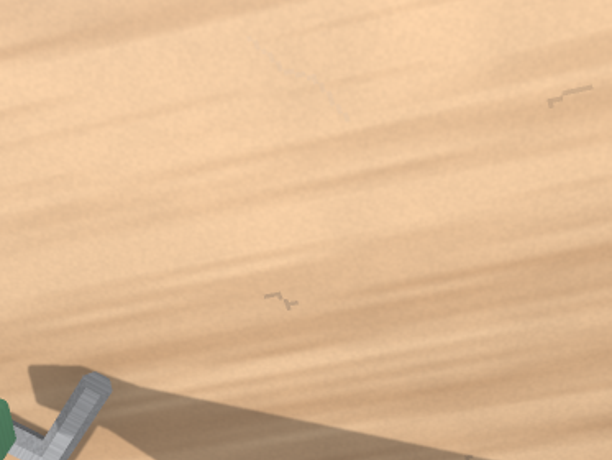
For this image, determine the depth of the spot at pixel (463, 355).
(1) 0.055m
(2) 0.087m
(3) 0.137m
(3)

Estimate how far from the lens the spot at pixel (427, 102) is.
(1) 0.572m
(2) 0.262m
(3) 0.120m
(3)

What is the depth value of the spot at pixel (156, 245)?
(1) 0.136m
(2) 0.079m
(1)

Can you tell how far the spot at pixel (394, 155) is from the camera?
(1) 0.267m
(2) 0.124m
(2)

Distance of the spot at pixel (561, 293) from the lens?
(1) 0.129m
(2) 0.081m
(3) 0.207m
(1)

